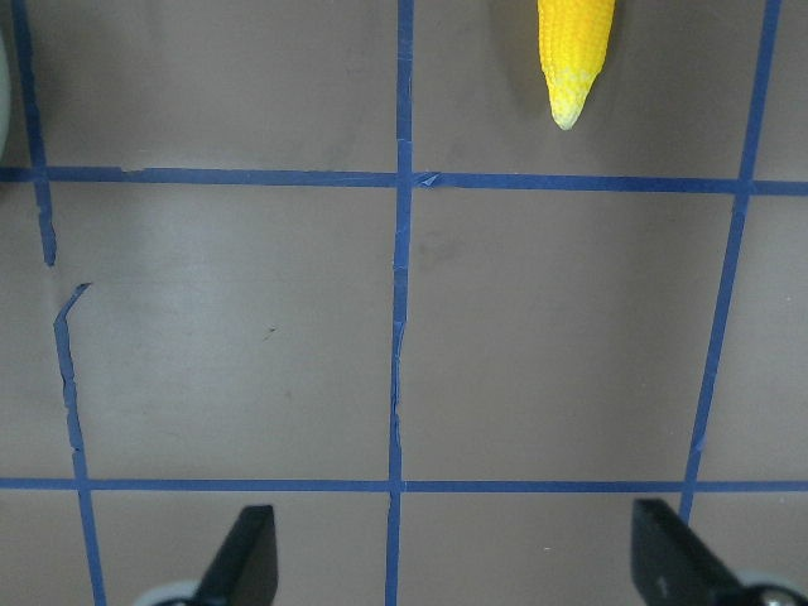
- how much distance between gripper fingers and the corn near (573, 25)
Report lengths in m.
- 0.291 m
